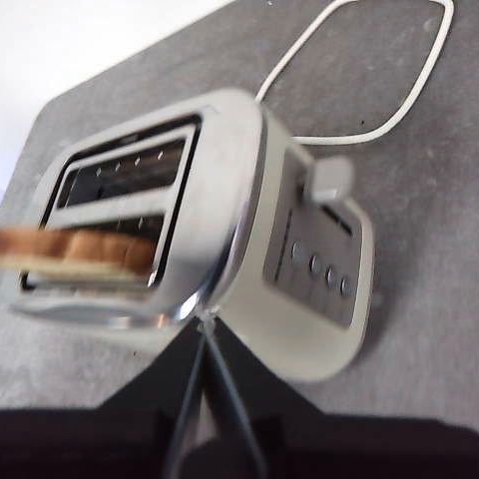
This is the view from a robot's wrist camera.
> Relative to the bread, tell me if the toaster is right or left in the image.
Right.
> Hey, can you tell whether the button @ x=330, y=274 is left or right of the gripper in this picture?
Right.
